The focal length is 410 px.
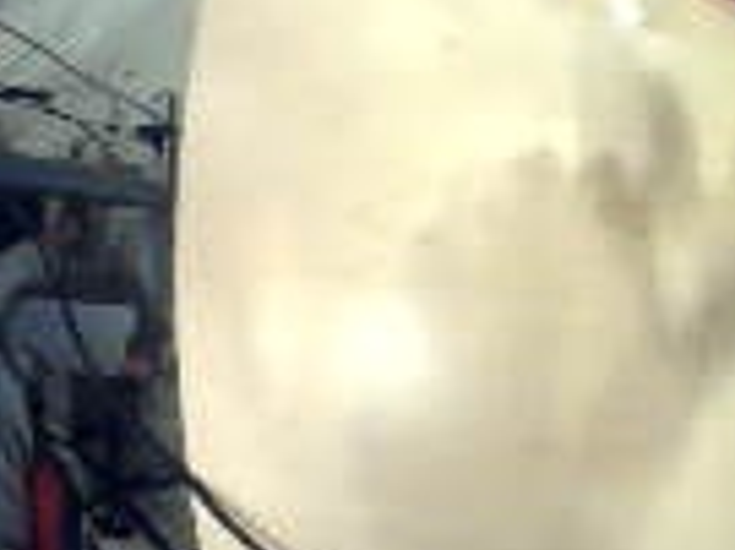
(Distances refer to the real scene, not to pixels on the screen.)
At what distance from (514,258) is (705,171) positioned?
8.9 cm

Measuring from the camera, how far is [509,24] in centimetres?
16.2

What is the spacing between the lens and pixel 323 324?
0.183 meters

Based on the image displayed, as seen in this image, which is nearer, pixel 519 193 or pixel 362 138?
pixel 519 193

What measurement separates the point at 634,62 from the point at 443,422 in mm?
175

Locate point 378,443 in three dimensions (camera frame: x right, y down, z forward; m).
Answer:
(0.004, 0.076, 0.173)

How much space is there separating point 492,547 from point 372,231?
154 mm

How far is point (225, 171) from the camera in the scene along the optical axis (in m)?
0.204

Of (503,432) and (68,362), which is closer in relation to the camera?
(503,432)

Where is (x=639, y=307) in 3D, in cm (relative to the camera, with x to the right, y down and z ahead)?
(10.7, 0.9, 14.0)

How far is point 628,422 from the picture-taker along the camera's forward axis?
138mm

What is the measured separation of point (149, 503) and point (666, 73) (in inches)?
63.52

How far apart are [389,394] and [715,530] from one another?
167mm

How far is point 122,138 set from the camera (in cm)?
122.5

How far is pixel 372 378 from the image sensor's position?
0.572ft

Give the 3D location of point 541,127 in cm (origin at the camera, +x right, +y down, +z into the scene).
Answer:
(6.9, -6.2, 15.6)

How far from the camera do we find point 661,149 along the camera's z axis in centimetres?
14.0

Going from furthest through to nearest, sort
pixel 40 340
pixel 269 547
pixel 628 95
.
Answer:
pixel 40 340
pixel 269 547
pixel 628 95

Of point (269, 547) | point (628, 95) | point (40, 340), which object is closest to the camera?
point (628, 95)

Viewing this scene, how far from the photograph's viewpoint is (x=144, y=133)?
0.947 m

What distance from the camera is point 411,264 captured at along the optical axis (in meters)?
0.171

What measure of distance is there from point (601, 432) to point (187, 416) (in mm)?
210
